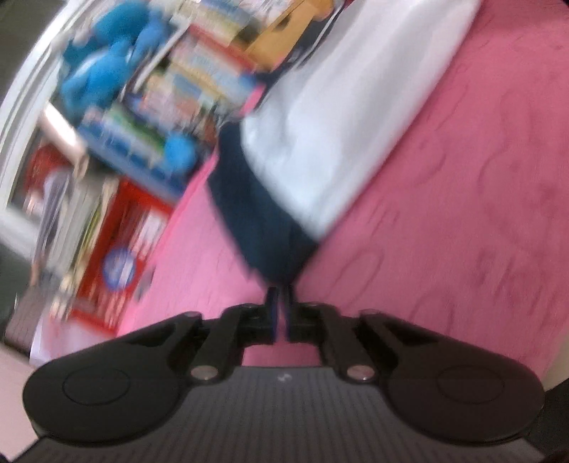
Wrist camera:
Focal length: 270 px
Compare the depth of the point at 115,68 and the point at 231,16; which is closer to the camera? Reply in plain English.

Pretty sure it's the point at 115,68.

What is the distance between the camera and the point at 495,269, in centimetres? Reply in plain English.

8.1 cm, roughly.

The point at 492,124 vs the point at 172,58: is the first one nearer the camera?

Yes

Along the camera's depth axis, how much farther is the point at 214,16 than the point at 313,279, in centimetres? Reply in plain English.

The point at 214,16 is 30.8 cm farther back.

